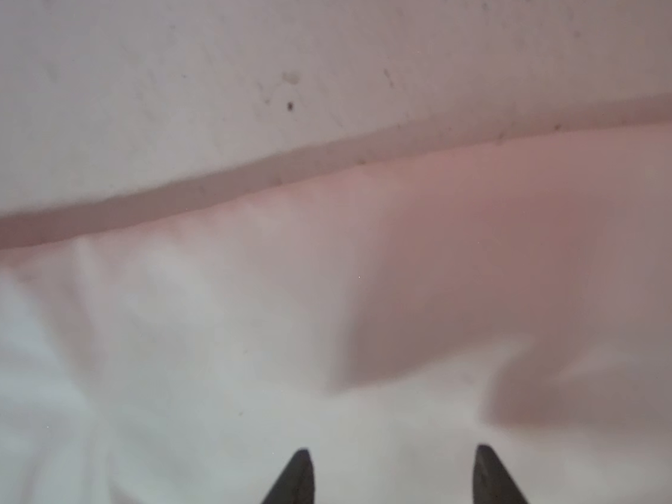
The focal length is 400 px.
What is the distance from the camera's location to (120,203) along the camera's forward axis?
13.7 cm

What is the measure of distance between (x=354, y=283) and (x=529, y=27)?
7.0cm

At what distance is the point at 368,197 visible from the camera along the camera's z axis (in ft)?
0.337

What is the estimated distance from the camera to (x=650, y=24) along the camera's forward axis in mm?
69

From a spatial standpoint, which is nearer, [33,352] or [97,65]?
[97,65]

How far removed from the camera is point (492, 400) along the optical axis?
100 mm

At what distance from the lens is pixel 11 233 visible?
0.161 metres

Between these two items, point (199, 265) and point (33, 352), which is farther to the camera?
point (33, 352)

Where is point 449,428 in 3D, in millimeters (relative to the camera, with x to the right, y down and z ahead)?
(31, 45, 107)

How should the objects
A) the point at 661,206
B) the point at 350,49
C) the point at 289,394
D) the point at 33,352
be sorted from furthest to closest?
the point at 33,352, the point at 289,394, the point at 350,49, the point at 661,206

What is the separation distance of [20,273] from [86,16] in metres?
0.086

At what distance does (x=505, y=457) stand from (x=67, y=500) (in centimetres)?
16.6

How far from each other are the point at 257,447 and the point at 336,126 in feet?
0.313

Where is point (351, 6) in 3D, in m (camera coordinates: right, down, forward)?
(0.004, -0.054, 0.095)

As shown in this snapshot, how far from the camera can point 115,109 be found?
0.432 ft

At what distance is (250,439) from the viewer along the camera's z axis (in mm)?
134

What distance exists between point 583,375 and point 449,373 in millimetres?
33

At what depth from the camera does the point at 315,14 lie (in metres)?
0.099

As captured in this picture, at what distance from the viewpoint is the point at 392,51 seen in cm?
9.3

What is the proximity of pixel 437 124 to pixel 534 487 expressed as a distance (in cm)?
9.0

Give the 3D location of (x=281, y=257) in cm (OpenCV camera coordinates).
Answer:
(-1.4, 0.1, 11.7)

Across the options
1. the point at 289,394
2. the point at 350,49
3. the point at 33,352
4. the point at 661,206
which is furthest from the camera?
the point at 33,352
